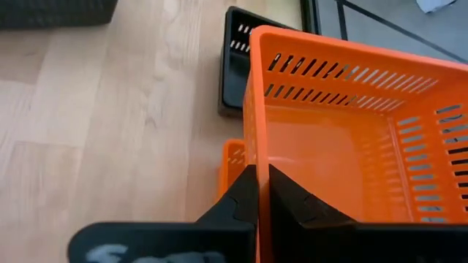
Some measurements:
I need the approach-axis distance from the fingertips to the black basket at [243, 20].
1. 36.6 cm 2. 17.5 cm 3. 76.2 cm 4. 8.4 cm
2. 17.5 cm
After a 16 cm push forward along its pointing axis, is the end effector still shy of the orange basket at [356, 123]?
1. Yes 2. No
2. No
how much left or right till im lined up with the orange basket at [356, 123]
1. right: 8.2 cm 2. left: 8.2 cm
1. right: 8.2 cm
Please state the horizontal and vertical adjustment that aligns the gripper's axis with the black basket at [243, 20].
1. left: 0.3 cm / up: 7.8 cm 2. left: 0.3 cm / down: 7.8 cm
1. left: 0.3 cm / up: 7.8 cm
